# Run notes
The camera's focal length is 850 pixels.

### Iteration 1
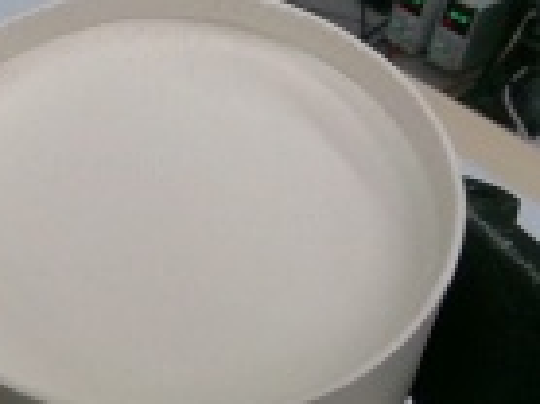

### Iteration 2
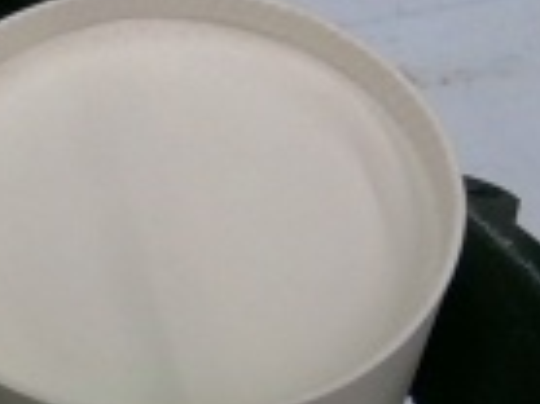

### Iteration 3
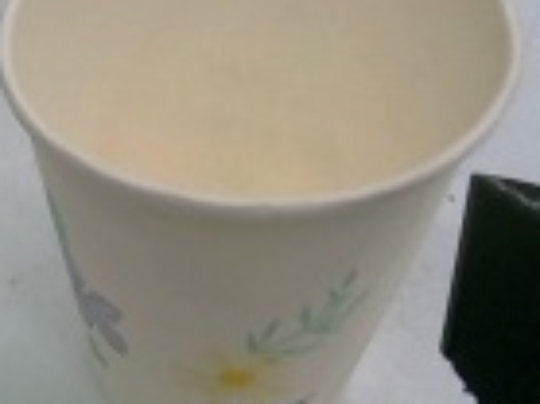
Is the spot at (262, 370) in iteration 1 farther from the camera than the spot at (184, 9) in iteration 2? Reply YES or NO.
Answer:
NO
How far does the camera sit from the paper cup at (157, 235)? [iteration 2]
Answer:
approx. 83mm
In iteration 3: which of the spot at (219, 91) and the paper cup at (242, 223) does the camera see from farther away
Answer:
the spot at (219, 91)
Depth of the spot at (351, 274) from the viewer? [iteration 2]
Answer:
approx. 83mm
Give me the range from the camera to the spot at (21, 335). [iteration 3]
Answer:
approx. 174mm
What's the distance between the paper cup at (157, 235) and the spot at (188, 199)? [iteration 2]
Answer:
approx. 5mm
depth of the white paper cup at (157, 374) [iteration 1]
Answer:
approx. 75mm
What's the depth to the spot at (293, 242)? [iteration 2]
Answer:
approx. 84mm
